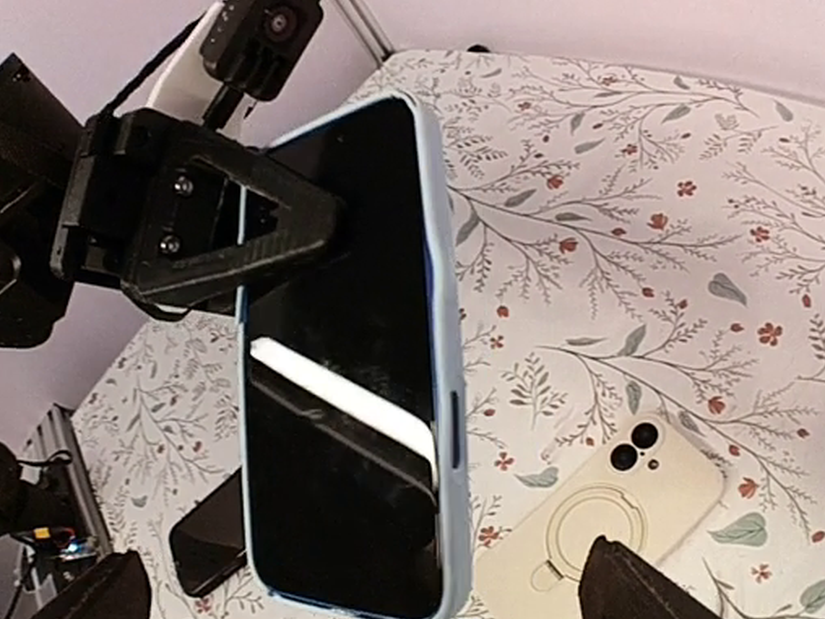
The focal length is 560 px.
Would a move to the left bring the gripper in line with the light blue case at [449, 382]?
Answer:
No.
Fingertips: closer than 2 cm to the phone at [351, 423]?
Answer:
No.
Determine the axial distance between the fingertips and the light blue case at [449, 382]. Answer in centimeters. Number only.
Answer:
4.5
